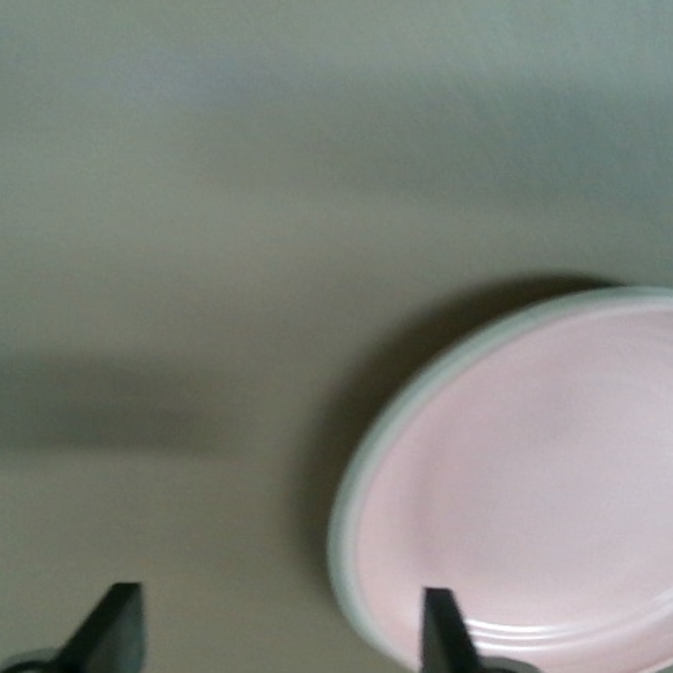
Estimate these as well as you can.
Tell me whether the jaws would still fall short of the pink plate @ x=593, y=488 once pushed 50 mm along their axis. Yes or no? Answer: Yes
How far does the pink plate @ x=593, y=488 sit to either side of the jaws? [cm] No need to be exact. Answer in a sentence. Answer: Laterally, the pink plate @ x=593, y=488 lies away from the gripper tips by 13 cm to the right.
